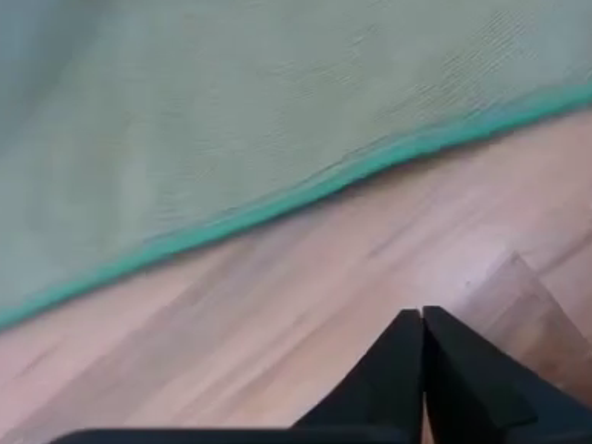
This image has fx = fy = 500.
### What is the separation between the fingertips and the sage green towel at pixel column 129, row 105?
13.0 centimeters

